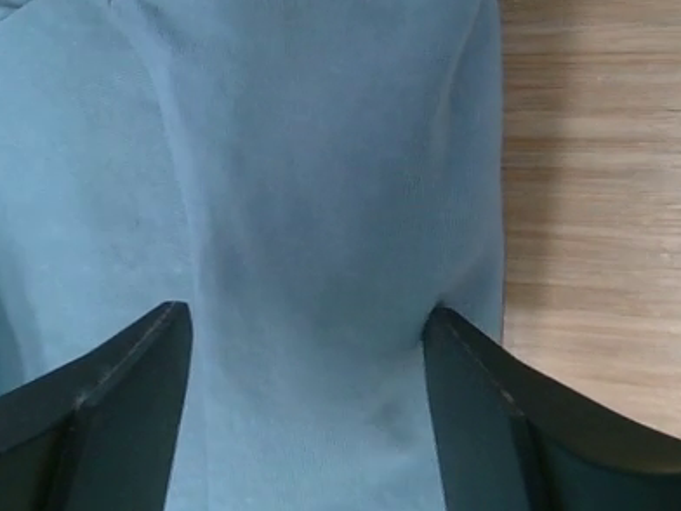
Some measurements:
Q: How far ahead along the tool axis is the blue-grey t-shirt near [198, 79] from the TCP in centimetres? Roughly is fine. Reply in plain English.
A: Approx. 4 centimetres.
Q: I need to center on the blue-grey t-shirt. Shift left or right? Reply in plain English.
A: Pretty sure it's left.
